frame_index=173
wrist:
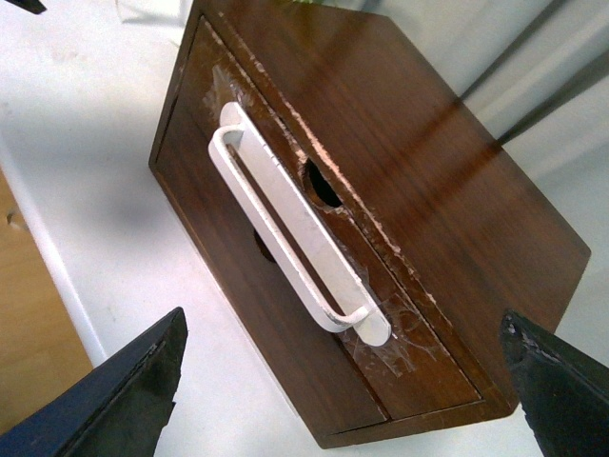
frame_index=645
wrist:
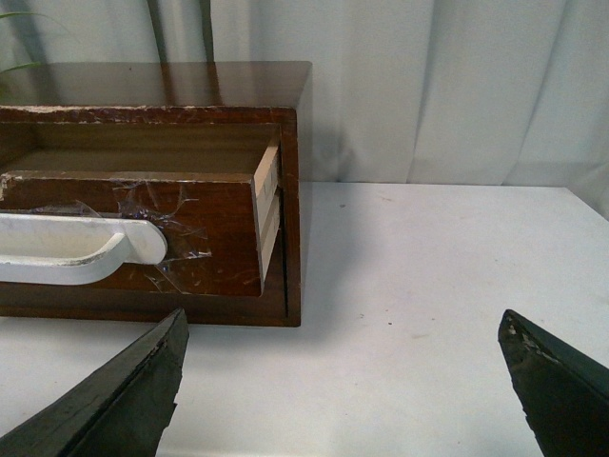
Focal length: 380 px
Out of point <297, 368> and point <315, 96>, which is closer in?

point <297, 368>

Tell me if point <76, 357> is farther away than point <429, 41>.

no

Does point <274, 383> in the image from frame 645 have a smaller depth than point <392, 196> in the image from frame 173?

no

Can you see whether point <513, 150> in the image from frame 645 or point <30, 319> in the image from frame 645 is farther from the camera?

point <513, 150> in the image from frame 645

